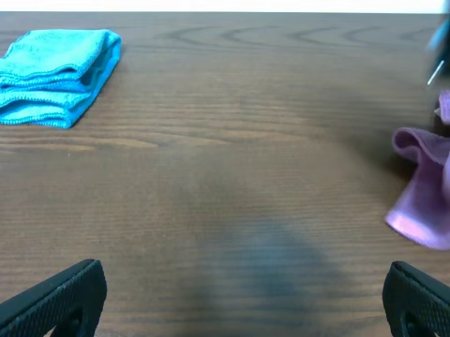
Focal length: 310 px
Q: lateral offset of the cloth seen at (53,69) from the end effector's fingertips.
Options: right: 19.3 centimetres | left: 19.3 centimetres
A: left: 19.3 centimetres
Q: how far ahead along the gripper direction is the cloth seen at (53,69)
Options: 53.2 centimetres | 24.9 centimetres | 113.6 centimetres
A: 24.9 centimetres
Q: The cloth seen at (53,69) - up or down from the tool axis in the wrist image?
Options: down | up
A: up
